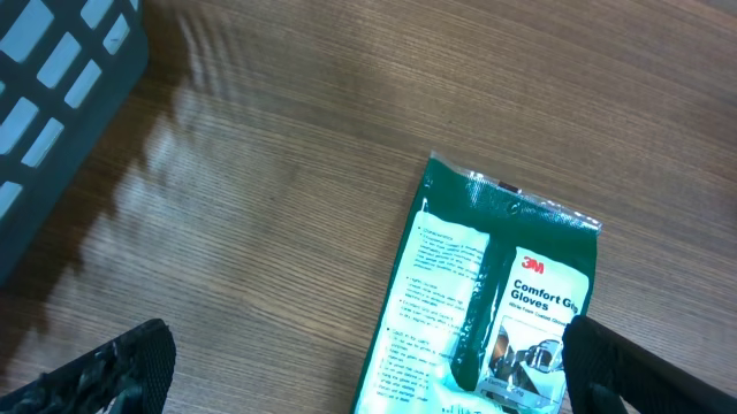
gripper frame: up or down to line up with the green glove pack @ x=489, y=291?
down
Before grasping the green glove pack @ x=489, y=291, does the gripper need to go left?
no
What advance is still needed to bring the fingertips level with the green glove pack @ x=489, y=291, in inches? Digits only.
4.7
